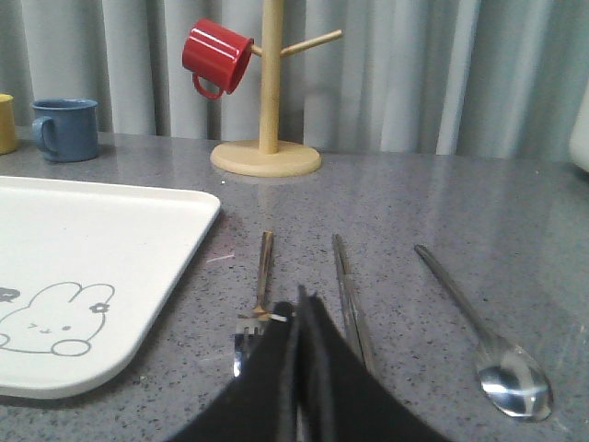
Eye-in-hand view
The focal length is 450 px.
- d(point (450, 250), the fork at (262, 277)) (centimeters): 16.9
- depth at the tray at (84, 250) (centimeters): 35.0
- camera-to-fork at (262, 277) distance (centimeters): 32.5
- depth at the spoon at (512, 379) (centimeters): 24.2
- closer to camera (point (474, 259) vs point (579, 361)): point (579, 361)
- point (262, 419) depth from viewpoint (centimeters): 6.6
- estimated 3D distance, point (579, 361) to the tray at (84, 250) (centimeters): 34.0
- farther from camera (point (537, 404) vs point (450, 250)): point (450, 250)
